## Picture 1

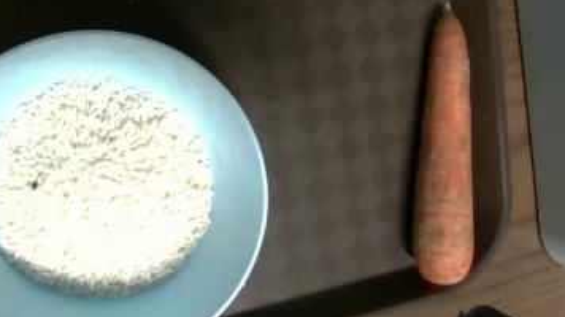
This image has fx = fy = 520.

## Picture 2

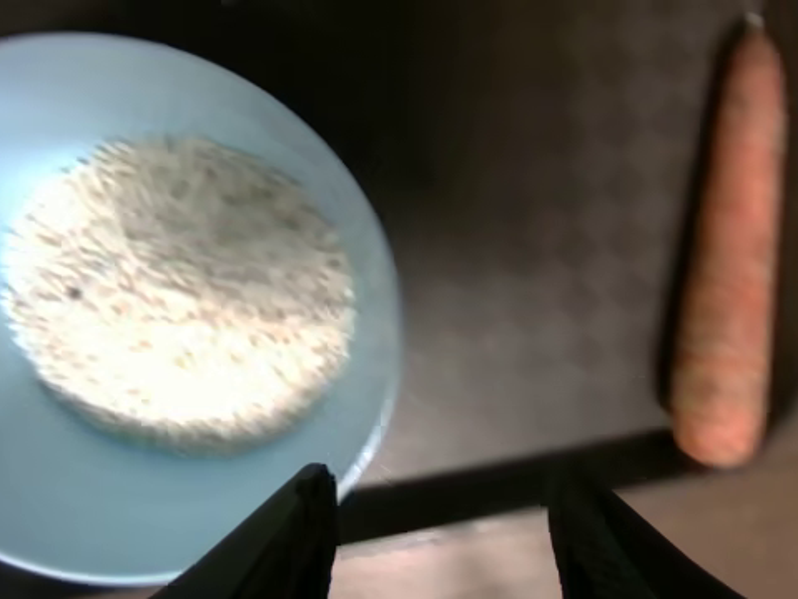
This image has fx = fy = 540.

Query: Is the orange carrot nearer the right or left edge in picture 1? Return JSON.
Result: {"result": "right"}
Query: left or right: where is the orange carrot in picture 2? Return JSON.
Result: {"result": "right"}
